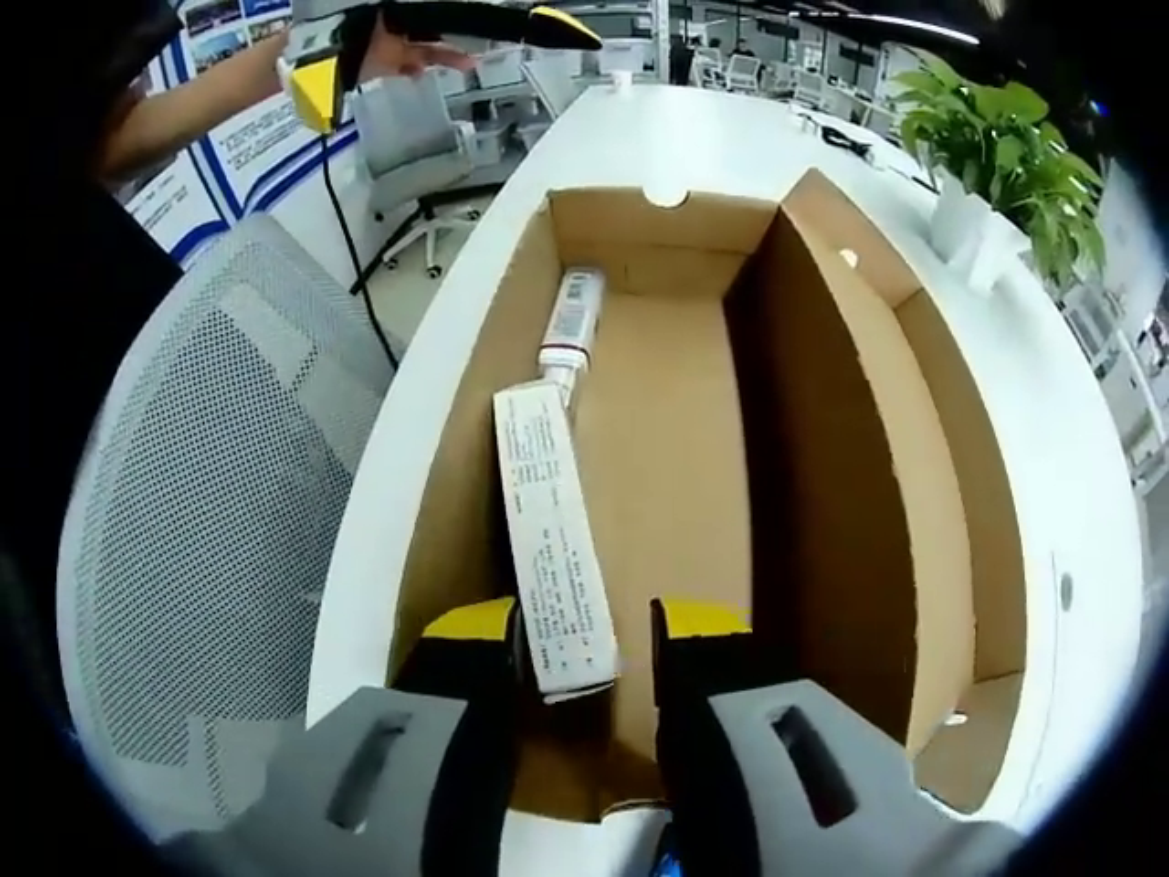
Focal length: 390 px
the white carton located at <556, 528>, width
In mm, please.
26
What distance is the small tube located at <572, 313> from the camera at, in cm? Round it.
23
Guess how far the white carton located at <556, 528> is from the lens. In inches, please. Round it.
5
